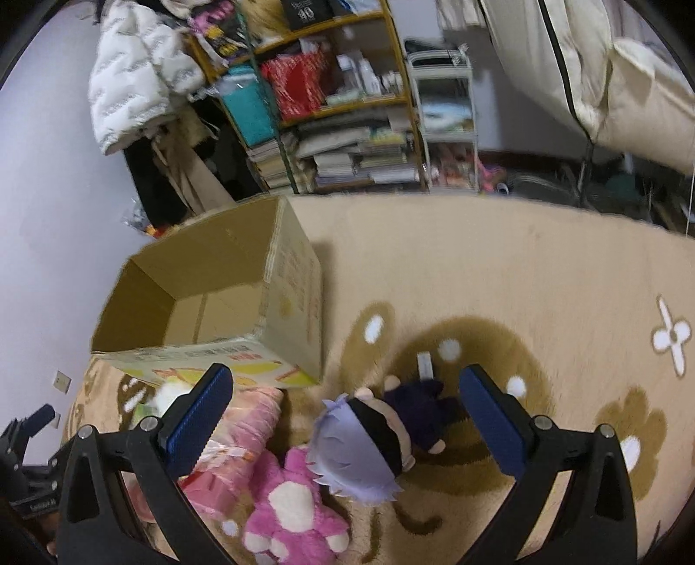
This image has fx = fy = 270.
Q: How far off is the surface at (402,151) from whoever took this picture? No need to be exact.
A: About 902 millimeters.
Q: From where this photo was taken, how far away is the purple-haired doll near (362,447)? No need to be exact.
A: About 146 millimeters.
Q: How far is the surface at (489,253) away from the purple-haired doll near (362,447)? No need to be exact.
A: About 239 millimeters.
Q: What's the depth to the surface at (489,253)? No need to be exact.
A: About 269 millimeters.
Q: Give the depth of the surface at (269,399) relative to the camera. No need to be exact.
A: About 211 millimeters.
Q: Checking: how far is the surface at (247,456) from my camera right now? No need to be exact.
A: About 152 millimeters.
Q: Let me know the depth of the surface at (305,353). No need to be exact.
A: About 203 millimeters.
